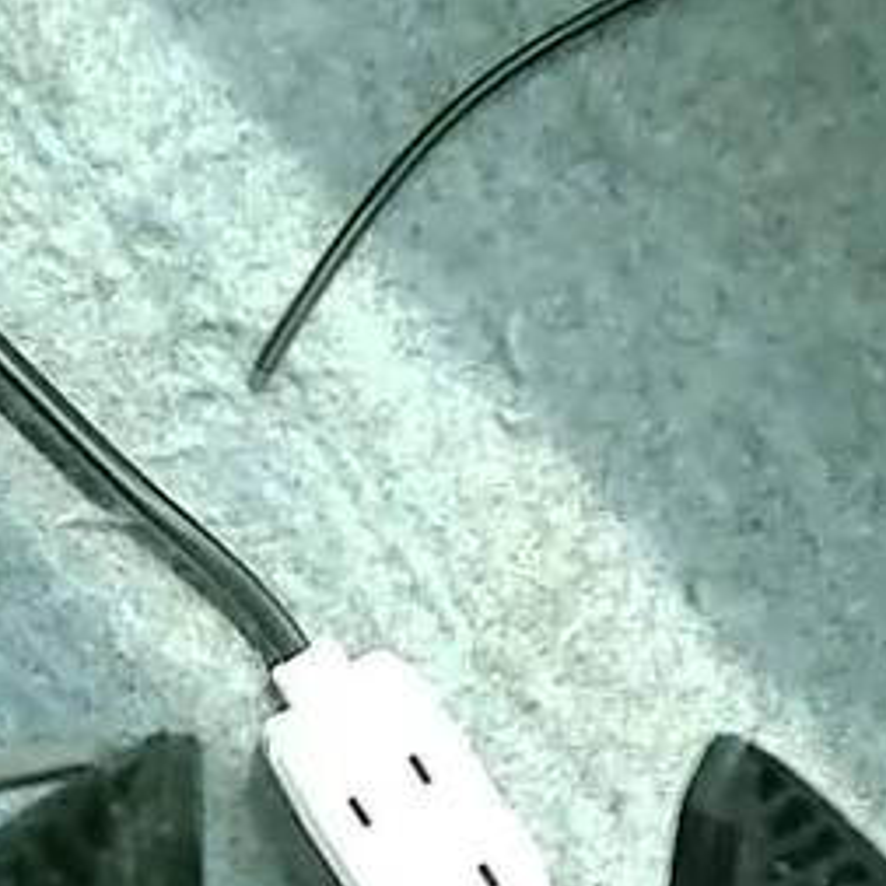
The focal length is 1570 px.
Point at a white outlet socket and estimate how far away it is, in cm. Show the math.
Location: (400, 831)
Opposite edges: (316, 849), (469, 751)
Apparent size = sqrt((469 - 316)^2 + (849 - 751)^2) = 182 px
Physical size ≈ 2.9 cm
Depth = focal length * physical size / apparent size = 1570 * 2.9 / 182 = 25.0 cm
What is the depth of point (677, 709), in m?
0.28
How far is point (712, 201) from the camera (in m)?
0.27
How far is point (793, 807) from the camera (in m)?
0.11
